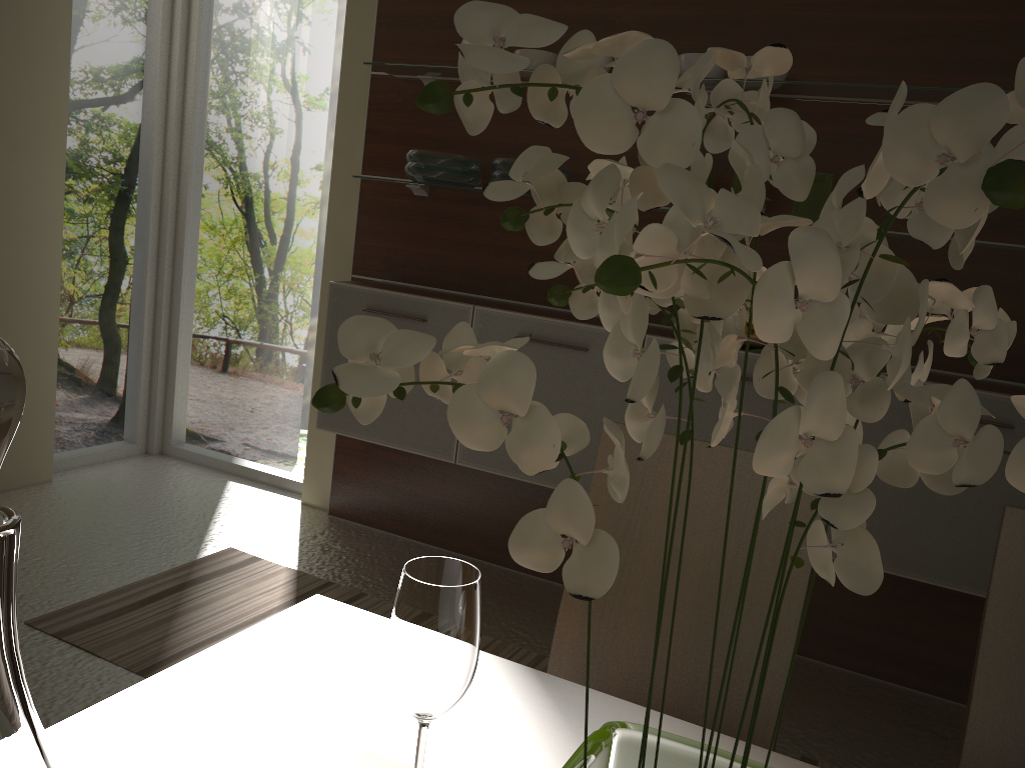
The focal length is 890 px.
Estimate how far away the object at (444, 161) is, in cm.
325.6
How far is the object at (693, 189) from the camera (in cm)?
288.8
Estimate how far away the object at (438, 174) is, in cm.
326.3
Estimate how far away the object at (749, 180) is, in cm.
279.7
